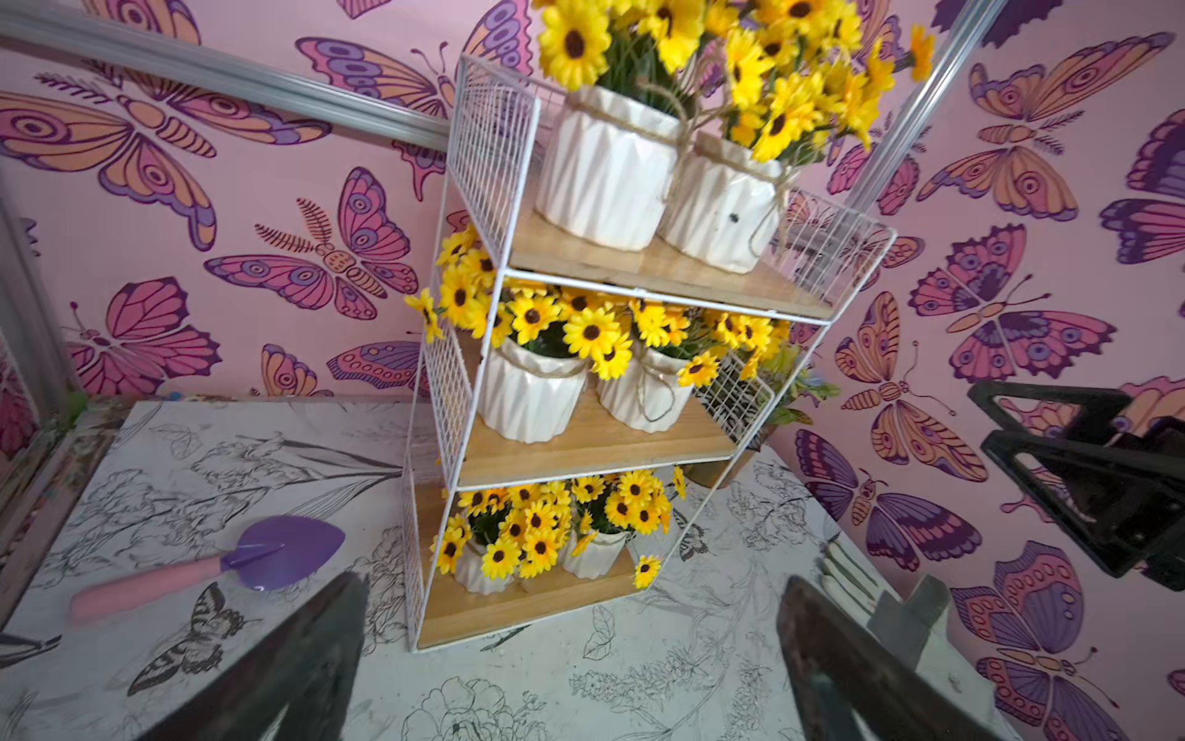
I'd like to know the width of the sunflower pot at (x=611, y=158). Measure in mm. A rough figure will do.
81
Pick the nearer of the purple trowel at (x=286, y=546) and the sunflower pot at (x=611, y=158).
sunflower pot
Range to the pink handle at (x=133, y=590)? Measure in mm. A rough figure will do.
383
